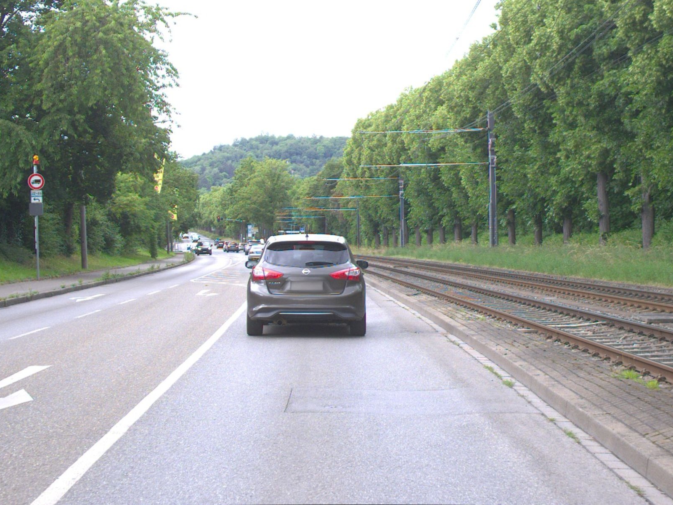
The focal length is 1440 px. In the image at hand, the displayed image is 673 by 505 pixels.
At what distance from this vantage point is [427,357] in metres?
17.7

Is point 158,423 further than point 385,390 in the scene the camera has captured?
No

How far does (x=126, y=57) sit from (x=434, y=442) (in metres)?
46.9

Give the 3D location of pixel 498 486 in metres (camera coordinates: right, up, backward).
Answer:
(0.98, -1.41, -8.73)

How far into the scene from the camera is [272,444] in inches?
410

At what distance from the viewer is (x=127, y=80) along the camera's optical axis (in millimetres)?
55502

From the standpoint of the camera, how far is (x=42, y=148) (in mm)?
55602

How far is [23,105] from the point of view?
56.9 m

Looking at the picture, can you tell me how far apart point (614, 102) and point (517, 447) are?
154 feet

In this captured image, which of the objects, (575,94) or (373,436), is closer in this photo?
(373,436)

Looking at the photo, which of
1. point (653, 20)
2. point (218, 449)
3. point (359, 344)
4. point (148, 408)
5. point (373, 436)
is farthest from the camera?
point (653, 20)

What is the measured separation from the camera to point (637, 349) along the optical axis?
64.9 feet

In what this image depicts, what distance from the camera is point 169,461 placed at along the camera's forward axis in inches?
377

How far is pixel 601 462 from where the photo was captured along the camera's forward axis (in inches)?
381

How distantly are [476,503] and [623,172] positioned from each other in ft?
190

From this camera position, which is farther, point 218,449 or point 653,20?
point 653,20

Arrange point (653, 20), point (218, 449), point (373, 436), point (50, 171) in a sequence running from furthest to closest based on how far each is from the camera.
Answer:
point (50, 171) → point (653, 20) → point (373, 436) → point (218, 449)

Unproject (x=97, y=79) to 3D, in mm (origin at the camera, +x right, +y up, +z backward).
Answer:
(-9263, 6657, -55959)

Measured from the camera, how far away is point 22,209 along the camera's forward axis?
204ft

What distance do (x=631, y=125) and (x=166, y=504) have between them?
50.8m

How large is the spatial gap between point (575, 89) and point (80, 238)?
27.7m

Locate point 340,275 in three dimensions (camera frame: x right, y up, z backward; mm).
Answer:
(52, -314, -20334)

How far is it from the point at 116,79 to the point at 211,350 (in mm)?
37635
